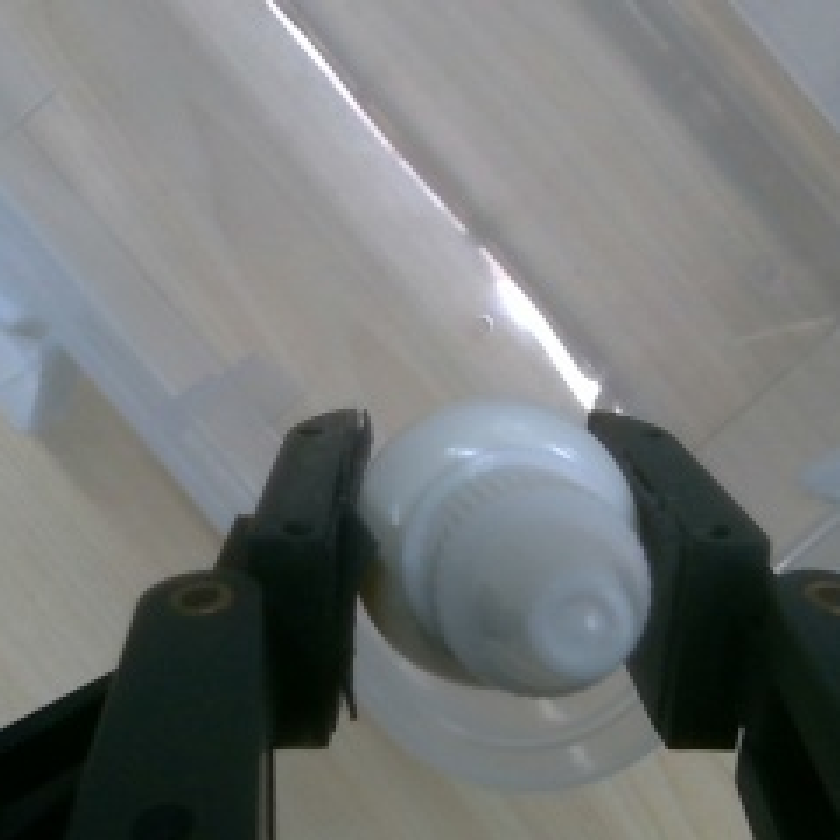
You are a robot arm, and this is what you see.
What's the range from the camera to the white bottle @ (x=502, y=565)? Use cm. Digits only. -> 6.9
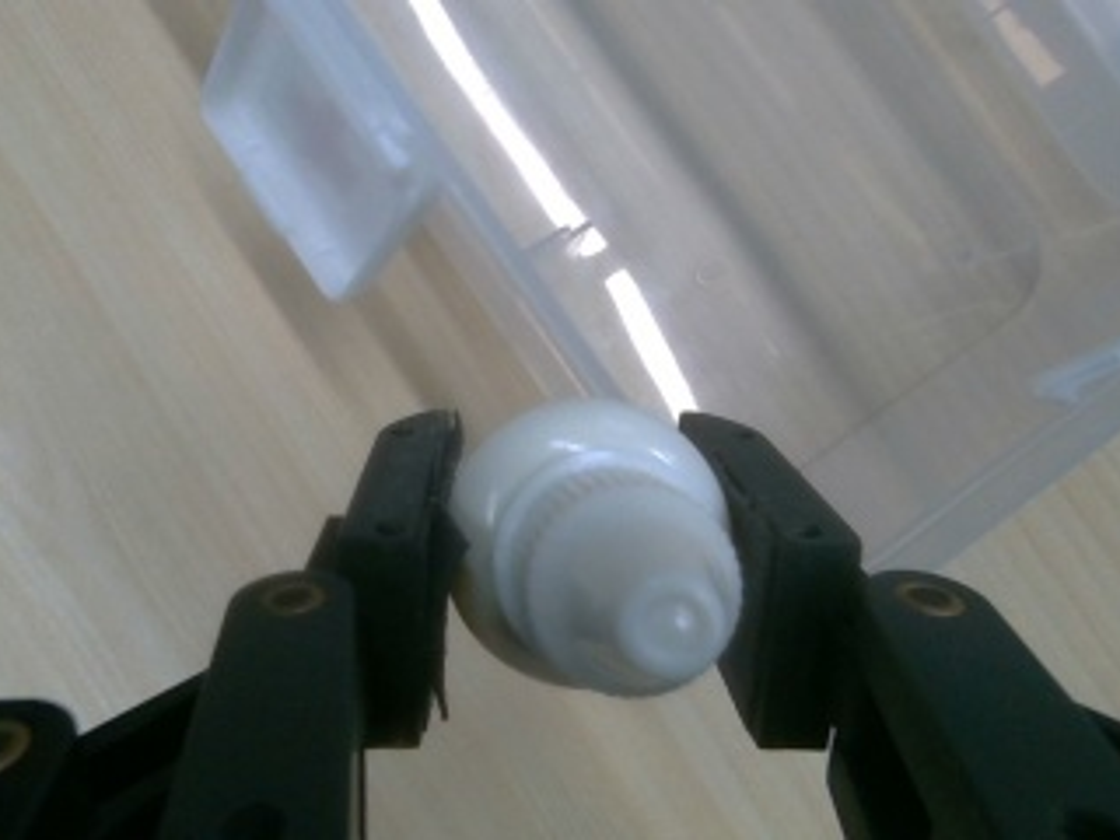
What's the range from the camera to the small white round bottle @ (x=593, y=540)? Use cm. Digits only. -> 7.0
